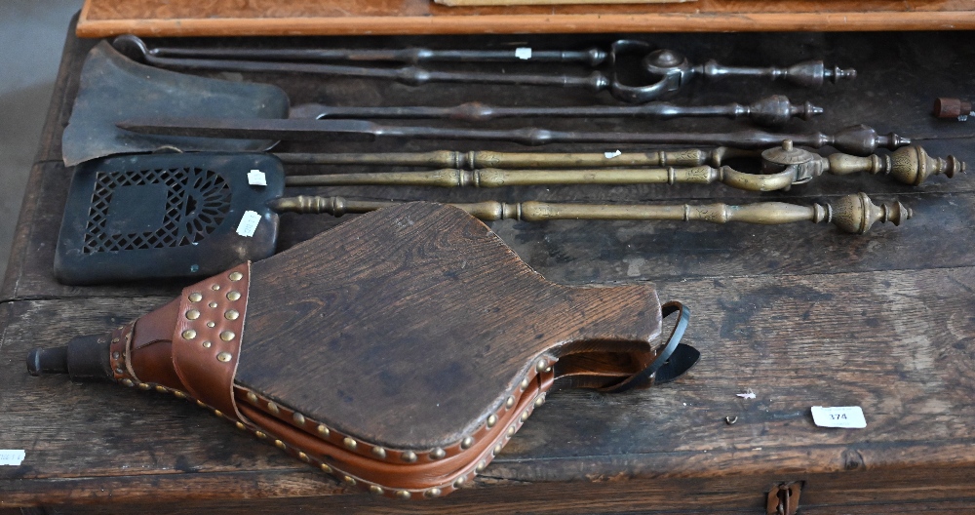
Input: Ignoring perspective, which is bigger, the pierced shovel blade at pixel (166, 217) or the turned brass shaft at pixel (709, 213)?
A: the pierced shovel blade
B: the turned brass shaft
Output: B
